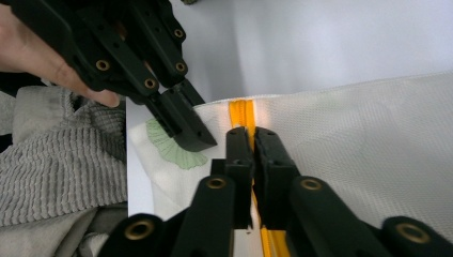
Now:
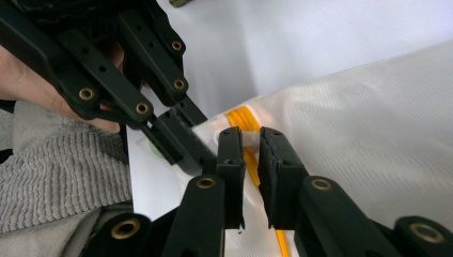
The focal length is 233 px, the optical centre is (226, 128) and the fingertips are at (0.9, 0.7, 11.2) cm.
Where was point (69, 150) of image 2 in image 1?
[69, 146]
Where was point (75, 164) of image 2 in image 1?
[74, 161]
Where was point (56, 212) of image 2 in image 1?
[51, 210]
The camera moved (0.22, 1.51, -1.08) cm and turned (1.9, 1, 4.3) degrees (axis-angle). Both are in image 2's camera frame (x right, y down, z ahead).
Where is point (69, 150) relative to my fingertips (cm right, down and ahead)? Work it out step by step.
Same point in image 1: (69, 146)
Lens distortion: small
With the camera's turn undone = (69, 146) rotated by (-1.9, -1, -4.3) degrees = (64, 166)
Shift in y = 166 - 150 = 16 px
Pixels from centre = 166 - 128 = 38 px
Depth = (focal length * move down - pixels from centre * move ahead) / shift = (233 * 1.51 - 38 * (-1.08)) / 16 = (351.83 - (-41.04)) / 16 = 392.87 / 16 = 24.6 cm
Right of the camera = (x - centre x) * depth / focal length = (69 - 226) * 24.6 / 233 = -16.6 cm
Down from the camera = (y - centre y) * depth / focal length = (150 - 128) * 24.6 / 233 = 2.3 cm
From the fingertips = (right, down, depth) - fingertips = (-16.6, 2.3, 24.6) - (0.9, 0.7, 11.2) = (-17.5, 1.6, 13.4) cm
Between the fingers? no
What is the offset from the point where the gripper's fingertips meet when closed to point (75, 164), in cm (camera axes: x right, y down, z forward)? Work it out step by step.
Same point in image 1: (74, 161)
Lens distortion: small
With the camera's turn undone = (74, 161) rotated by (-1.9, -1, -4.3) degrees = (70, 181)
Shift in y = 181 - 164 = 17 px
Pixels from centre = 181 - 128 = 53 px
Depth = (focal length * move down - pixels from centre * move ahead) / shift = (233 * 1.51 - 53 * (-1.08)) / 17 = (351.83 - (-57.24)) / 17 = 409.07 / 17 = 24.1 cm
Right of the camera ≈ -15.8 cm
Down from the camera ≈ 3.7 cm
From the fingertips = (right, down, depth) - fingertips = (-15.8, 3.7, 24.1) - (0.9, 0.7, 11.2) = (-16.7, 3.0, 12.9) cm
Between the fingers? no
